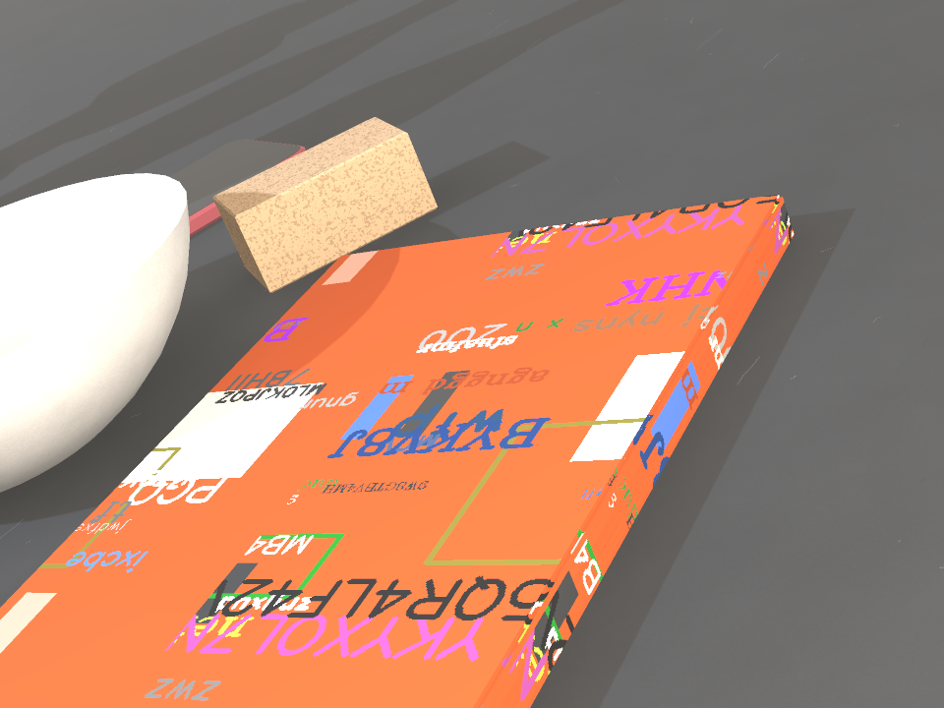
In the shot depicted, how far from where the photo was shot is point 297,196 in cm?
60.7

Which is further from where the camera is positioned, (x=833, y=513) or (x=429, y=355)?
(x=429, y=355)

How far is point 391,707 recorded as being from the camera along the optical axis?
0.335 metres

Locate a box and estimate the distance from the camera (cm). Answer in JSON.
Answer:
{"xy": [325, 203], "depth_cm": 61.2}

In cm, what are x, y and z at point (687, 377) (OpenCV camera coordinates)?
(5.7, 0.6, 42.2)

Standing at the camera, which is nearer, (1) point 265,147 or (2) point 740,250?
(2) point 740,250

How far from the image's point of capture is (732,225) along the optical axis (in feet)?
1.582

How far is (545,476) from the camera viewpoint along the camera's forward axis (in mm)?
394

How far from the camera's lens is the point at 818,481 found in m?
0.376

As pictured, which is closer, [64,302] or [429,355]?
[429,355]

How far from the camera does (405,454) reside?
0.430m

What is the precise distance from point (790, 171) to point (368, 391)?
170mm

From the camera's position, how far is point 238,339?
0.586m

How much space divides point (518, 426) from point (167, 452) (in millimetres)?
125

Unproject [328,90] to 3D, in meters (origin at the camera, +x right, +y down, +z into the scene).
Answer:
(-0.076, -0.141, 0.848)

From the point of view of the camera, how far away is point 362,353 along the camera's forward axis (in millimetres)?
499

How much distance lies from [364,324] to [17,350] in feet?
0.359

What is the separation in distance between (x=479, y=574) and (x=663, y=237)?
0.538 feet
